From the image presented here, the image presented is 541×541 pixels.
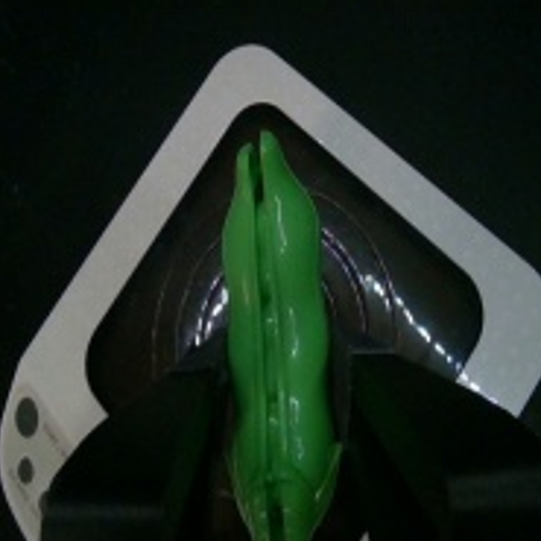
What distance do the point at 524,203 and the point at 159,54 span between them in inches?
6.61

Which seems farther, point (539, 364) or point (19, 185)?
point (19, 185)

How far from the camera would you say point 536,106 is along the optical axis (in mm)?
186

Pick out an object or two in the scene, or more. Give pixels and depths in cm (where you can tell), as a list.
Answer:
- stove (159,255): 17.9 cm
- peas (270,361)

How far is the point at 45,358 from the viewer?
17.1 centimetres

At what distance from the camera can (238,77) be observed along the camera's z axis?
18.5 centimetres

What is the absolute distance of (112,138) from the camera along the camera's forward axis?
21.7 centimetres

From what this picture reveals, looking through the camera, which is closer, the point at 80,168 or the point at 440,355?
the point at 440,355

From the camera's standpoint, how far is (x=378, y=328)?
0.540ft

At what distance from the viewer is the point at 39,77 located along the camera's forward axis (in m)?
0.23

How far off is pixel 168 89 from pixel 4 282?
104 mm

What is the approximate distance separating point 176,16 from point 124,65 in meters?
0.03

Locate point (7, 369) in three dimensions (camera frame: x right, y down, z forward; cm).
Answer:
(-12.0, 3.4, 20.4)

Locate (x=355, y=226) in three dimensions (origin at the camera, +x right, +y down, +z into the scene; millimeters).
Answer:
(31, -12, 173)

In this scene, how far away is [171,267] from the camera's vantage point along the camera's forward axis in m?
0.18

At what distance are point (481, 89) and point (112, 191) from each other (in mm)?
163

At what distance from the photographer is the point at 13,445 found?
17.5 cm
